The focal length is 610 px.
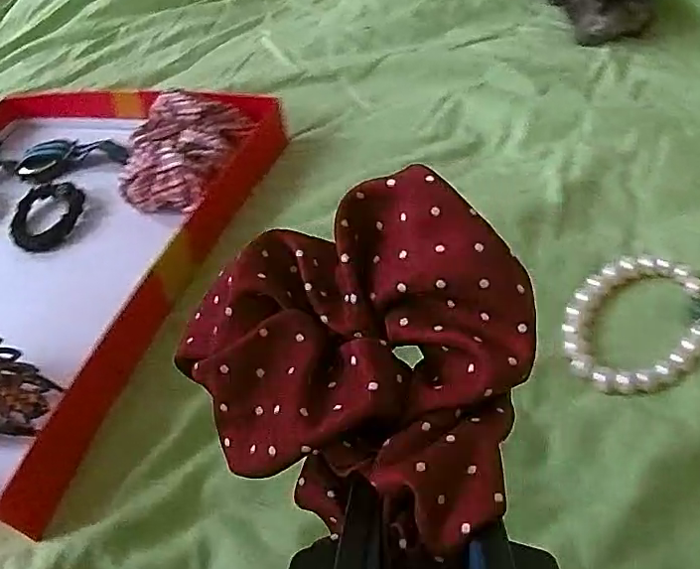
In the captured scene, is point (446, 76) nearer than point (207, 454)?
No

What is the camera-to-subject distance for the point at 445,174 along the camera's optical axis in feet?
1.02

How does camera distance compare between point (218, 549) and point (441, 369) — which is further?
point (218, 549)

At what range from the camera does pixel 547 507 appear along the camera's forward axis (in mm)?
191

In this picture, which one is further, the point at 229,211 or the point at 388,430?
the point at 229,211

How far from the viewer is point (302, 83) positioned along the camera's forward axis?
40.0 centimetres

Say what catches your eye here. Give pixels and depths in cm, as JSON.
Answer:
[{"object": "polka-dot scrunchie", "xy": [364, 329], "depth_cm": 11.5}]

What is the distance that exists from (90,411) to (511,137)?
254 millimetres

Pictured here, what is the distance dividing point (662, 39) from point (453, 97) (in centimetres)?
17.9

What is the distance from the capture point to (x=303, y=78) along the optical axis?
0.40m

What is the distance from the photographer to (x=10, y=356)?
0.811 ft

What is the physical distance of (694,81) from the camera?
1.121 ft

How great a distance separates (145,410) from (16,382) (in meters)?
0.06

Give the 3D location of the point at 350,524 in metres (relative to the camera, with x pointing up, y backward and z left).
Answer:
(-0.039, -0.094, 0.001)

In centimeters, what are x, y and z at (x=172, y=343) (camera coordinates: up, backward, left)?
(-2.5, -26.8, 8.1)

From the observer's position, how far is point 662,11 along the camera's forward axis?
1.292 ft

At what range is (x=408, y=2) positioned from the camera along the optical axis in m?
0.45

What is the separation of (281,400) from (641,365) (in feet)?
0.56
